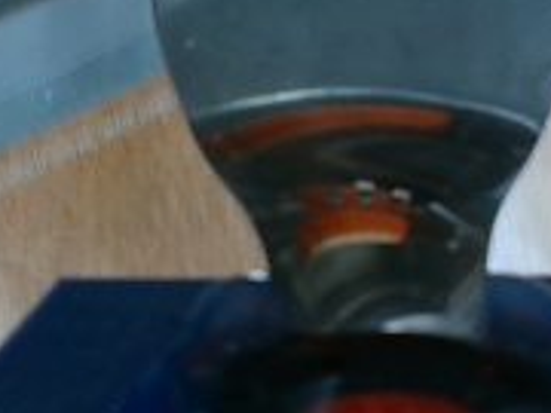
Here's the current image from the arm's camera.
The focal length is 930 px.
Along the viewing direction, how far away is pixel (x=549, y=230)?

roughly 25.1 centimeters

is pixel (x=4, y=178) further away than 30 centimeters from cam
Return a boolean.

false

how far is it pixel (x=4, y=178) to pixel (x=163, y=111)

roughly 4.4 centimeters

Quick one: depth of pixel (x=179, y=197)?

roughly 24.5 centimeters

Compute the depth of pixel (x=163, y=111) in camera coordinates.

roughly 24.6 centimeters

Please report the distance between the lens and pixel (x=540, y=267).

roughly 25.0 centimeters

